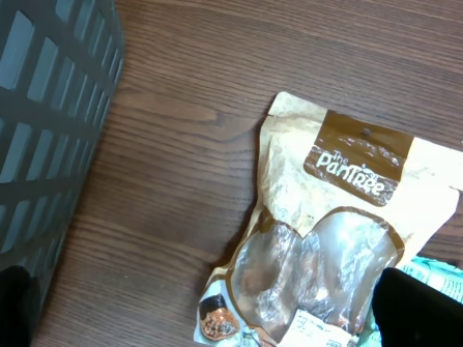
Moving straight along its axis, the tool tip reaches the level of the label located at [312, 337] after 10.7 cm.
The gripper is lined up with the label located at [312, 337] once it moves 9.3 cm to the right and 16.3 cm down.
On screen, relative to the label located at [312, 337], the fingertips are higher.
